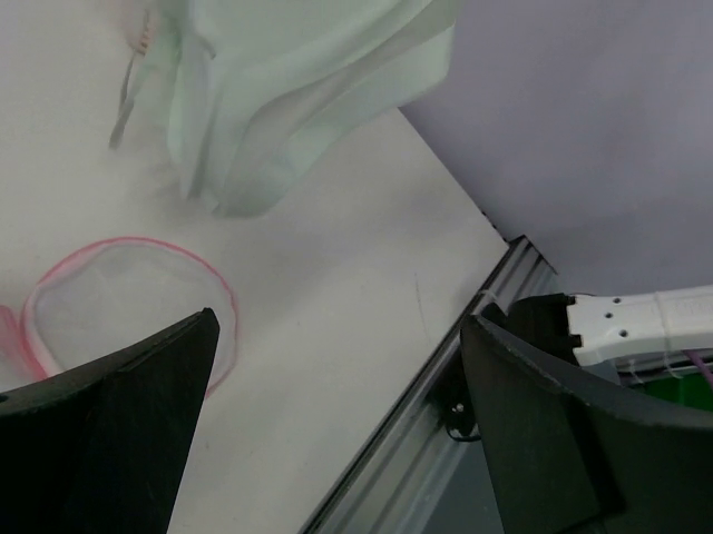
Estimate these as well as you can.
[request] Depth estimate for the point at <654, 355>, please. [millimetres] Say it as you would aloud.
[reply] Seven hundred nineteen millimetres
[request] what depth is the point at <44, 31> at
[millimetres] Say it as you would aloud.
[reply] Four hundred thirty-eight millimetres
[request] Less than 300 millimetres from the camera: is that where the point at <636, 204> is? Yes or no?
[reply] No
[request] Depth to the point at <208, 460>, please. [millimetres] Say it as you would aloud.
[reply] Three hundred sixty-four millimetres
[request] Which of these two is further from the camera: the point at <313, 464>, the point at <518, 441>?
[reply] The point at <313, 464>
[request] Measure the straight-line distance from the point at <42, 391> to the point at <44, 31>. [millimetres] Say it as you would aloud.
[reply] Five hundred twelve millimetres
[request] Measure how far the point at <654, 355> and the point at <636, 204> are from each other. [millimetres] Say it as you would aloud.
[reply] Two hundred seventy-three millimetres
